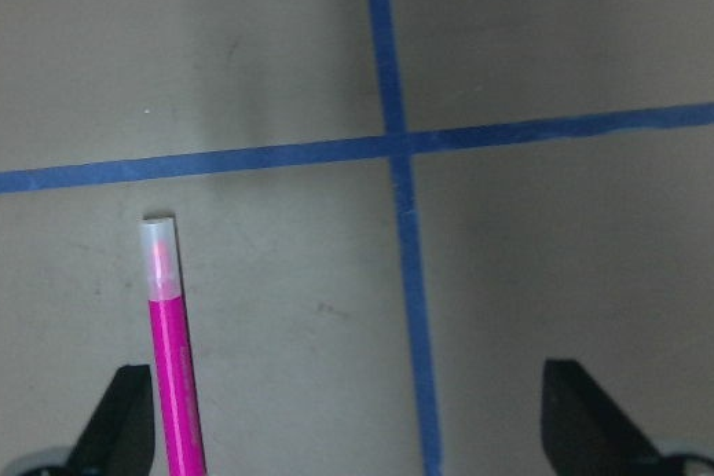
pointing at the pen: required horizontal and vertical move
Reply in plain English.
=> 66mm left and 59mm down.
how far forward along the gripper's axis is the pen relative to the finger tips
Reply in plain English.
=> Estimated 118mm.
